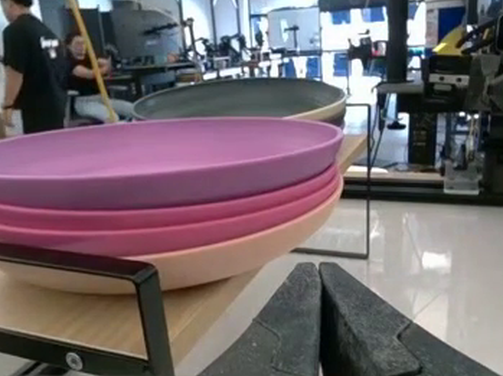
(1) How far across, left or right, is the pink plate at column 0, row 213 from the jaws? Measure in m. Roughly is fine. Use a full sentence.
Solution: The horizontal offset in the image from the tool tip to the pink plate at column 0, row 213 is 0.11 metres to the left.
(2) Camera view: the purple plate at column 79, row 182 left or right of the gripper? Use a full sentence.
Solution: With the gripper as reference, the purple plate at column 79, row 182 sits to the left.
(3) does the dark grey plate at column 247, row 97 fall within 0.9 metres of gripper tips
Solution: yes
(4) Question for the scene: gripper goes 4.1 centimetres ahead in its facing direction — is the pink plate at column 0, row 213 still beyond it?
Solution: yes
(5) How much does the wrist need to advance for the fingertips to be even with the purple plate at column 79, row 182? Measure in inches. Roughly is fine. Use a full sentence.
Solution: The remaining forward travel before the fingers are even with the purple plate at column 79, row 182 is 2 inches.
